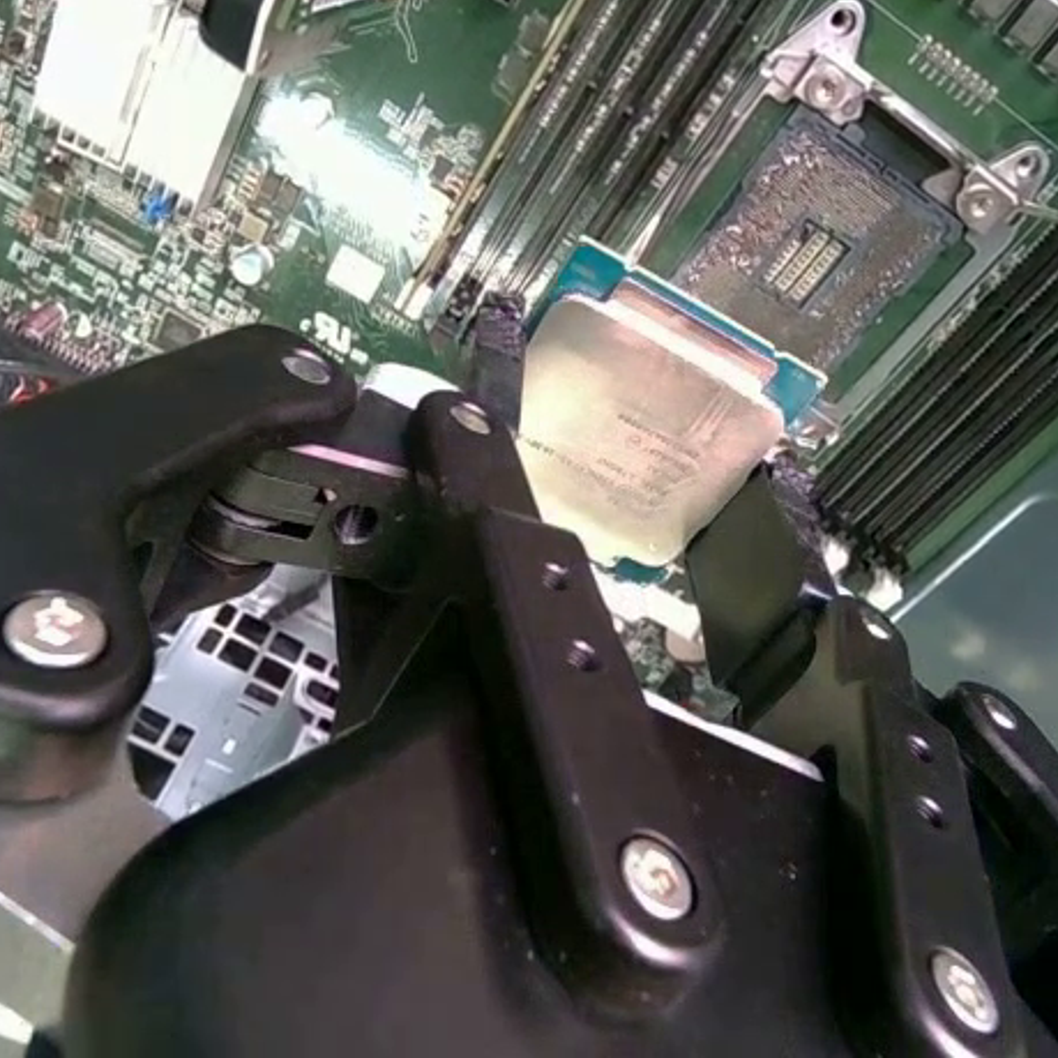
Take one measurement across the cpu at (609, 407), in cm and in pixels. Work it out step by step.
Actual size ≈ 4.1 cm
Opposite edges: (523, 356), (739, 485)
Size in pixels = √((739 - 523)² + (485 - 356)²) = 252 px
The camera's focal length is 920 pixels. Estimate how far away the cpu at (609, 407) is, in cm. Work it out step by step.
Depth = focal length · actual size / size in pixels = 920 · 4.1 / 252 = 15.0 cm
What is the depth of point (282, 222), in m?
0.24
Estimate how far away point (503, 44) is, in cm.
21.0
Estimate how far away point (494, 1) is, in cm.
20.6
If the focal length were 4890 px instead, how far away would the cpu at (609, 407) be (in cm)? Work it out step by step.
Depth = focal length · actual size / size in pixels = 4890 · 4.1 / 252 = 79.6 cm
